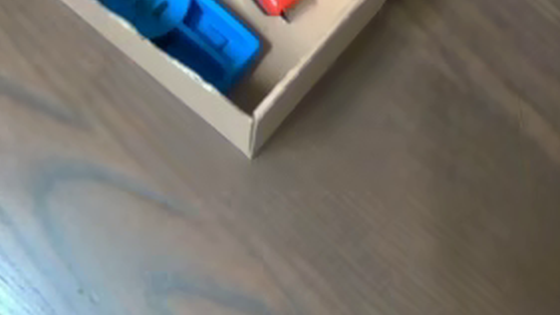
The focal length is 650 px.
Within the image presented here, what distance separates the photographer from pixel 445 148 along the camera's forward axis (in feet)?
1.377

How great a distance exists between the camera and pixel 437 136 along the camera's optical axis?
0.421 m

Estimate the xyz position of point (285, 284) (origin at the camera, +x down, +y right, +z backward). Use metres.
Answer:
(0.078, 0.003, -0.397)

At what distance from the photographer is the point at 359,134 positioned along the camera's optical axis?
1.369 ft

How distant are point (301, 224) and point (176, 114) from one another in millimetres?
105

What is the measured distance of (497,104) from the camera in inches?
16.83

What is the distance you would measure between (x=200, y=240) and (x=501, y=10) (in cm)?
25.1

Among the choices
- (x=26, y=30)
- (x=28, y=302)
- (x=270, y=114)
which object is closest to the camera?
(x=270, y=114)

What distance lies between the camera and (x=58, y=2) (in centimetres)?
41.8

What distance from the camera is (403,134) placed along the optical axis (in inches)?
16.51

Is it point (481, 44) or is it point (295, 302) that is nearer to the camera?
point (295, 302)

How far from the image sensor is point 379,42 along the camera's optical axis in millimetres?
429

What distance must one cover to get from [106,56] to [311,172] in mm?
151

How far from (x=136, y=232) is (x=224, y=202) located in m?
0.057

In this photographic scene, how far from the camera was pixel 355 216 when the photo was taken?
0.407 meters

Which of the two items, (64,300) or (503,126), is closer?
(64,300)

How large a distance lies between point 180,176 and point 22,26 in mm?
142

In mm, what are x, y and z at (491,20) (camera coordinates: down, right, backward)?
(-91, 141, -438)

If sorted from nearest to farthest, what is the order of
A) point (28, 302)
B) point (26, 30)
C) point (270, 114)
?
1. point (270, 114)
2. point (28, 302)
3. point (26, 30)

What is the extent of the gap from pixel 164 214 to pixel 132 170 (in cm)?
3.4

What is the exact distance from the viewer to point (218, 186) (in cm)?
40.4

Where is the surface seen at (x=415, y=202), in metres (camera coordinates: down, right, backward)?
(0.028, 0.085, -0.412)

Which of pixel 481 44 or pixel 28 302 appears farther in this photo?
pixel 481 44
